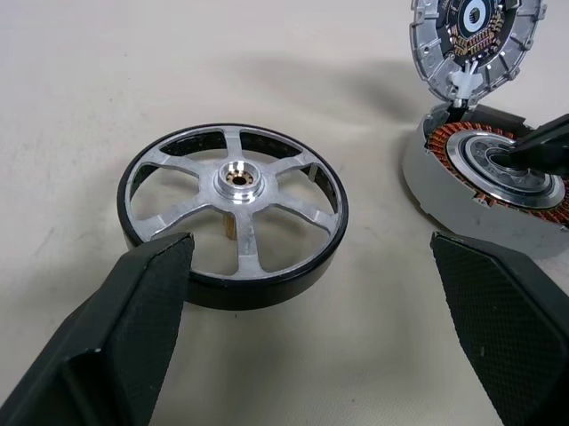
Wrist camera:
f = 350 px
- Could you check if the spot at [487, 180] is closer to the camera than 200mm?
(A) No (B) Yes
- B
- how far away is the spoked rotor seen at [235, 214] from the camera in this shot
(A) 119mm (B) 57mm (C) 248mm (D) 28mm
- A
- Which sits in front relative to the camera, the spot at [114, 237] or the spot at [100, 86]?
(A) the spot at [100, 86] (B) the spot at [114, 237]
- B
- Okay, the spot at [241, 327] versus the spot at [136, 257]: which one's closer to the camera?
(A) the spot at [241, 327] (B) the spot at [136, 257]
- B
